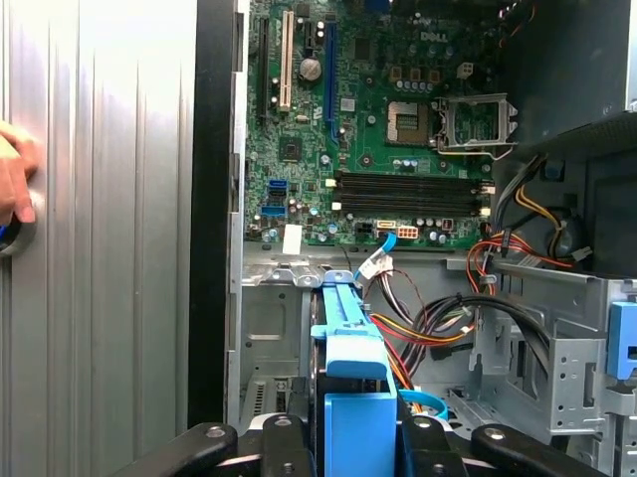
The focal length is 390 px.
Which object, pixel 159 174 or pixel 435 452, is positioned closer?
pixel 435 452

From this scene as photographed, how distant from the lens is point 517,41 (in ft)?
1.171

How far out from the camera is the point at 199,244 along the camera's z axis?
0.677 feet

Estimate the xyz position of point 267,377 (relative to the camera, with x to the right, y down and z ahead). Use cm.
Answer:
(-5.0, 12.9, 38.0)

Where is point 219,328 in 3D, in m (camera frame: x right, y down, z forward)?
(-0.053, 0.045, 0.209)

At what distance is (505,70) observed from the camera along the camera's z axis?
374mm

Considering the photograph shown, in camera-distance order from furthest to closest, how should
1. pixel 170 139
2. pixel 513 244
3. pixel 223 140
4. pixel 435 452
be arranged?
1. pixel 170 139
2. pixel 513 244
3. pixel 223 140
4. pixel 435 452

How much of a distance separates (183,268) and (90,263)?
8.7 centimetres

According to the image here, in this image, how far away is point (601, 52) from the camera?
0.261 metres

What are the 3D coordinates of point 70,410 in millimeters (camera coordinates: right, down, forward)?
(-237, 160, 372)

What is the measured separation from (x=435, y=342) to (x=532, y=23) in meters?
0.285

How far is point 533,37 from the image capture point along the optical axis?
0.333 meters

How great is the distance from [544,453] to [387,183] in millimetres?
293

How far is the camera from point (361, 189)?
1.198 feet

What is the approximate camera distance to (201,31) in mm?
202

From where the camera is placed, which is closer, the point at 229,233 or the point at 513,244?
the point at 229,233

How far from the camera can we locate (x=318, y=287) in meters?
0.232

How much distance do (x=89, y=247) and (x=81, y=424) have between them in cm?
17.0

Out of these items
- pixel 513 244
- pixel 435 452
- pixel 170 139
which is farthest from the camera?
pixel 170 139

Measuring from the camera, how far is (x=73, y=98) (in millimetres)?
363

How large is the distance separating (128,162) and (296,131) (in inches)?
6.34

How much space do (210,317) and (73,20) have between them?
336mm
